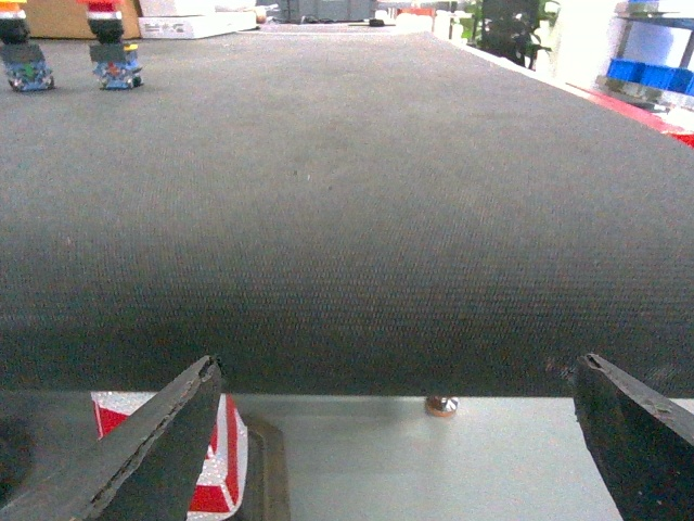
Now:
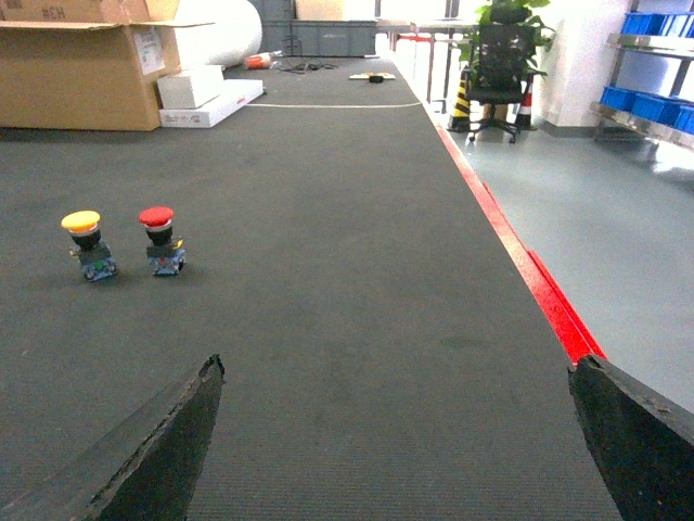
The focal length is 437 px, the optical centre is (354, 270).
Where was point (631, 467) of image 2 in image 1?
on the gripper
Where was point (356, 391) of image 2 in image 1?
[355, 140]
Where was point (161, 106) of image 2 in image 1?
[140, 15]
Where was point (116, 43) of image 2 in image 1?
out of view
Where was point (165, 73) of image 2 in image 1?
out of view
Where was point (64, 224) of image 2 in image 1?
out of view
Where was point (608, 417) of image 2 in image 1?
on the gripper
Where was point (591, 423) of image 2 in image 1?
on the gripper
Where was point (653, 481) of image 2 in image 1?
on the gripper
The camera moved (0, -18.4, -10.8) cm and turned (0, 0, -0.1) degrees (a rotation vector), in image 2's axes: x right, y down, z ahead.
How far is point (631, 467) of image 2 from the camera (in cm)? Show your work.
In image 1: it moves with the camera, so can't triangulate
Depth ≈ 8.1 cm
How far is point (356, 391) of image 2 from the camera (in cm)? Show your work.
In image 1: (355, 140)
Lens distortion: small
Corrected for the turn = (355, 140) rotated by (0, 0, 0.1) degrees = (355, 140)
Parallax in y = 140 - 391 = -251 px
Pixels from centre = 140 - 270 = -130 px
Depth = (focal length × move down - pixels from centre × move ahead) / parallax = (437 × (-18.4) - (-130) × (-10.8)) / (-251) = (-8040.8 - 1404) / (-251) = -9444.8 / (-251) = 37.6 cm
